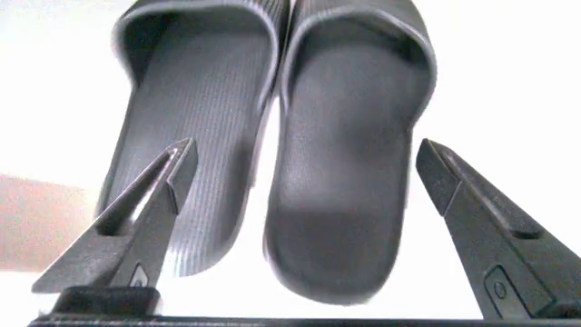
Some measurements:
Compute the norm of the vector from the spot at pixel x=240, y=254 to the spot at pixel x=248, y=252. (Unit: cm) -> 0.8
From the camera, how far is the spot at pixel x=191, y=286, in cm? -> 26.3
Guess how far the spot at pixel x=248, y=252 is from the lens. (Unit: cm) -> 27.4
What is the distance between the camera and the spot at pixel x=240, y=254, in cm? -> 27.3
